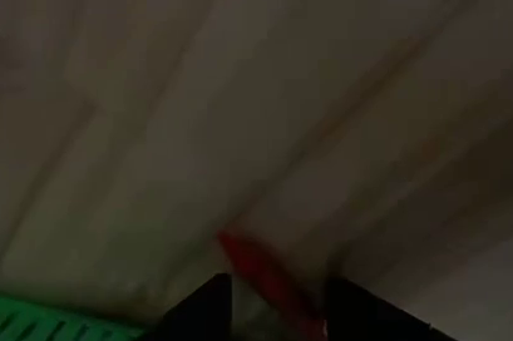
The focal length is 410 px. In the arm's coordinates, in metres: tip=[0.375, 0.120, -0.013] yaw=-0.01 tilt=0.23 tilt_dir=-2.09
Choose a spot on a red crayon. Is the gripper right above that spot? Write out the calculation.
Red crayon: pixel (266, 282)
Spot straight below the gripper: (287, 298)
Offset right in the picture ≈ -0.005 m
Offset up in the picture ≈ 0.009 m
Picture right, in the arm's axes = (cos(yaw), sin(yaw)) = (cos(-0.01), sin(-0.01)) = (1.000, -0.010)
Picture up, in the arm's axes = (-sin(yaw), cos(yaw)) = (0.010, 1.000)
Move = offset right × picture right + offset up × picture up = -0.005 × (1.000, -0.010) + 0.009 × (0.010, 1.000) = (-0.005, 0.009) m
New position = tip + move = (0.375, 0.120) + (-0.005, 0.009) = (0.370, 0.129) m
Length of the move = √((-0.005)² + 0.009²) = 0.010 m
Lined up (within 0.02 m)? 0.010 < 0.02, so yes
